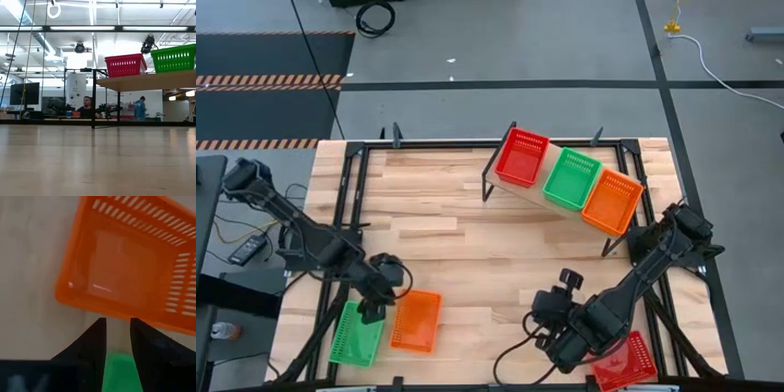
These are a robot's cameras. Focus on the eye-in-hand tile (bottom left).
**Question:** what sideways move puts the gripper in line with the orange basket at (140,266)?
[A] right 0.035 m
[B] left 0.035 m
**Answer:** A

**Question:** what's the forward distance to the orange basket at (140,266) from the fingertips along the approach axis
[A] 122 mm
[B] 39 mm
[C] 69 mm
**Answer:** A

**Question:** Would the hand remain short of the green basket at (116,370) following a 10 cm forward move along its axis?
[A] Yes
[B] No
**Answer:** B

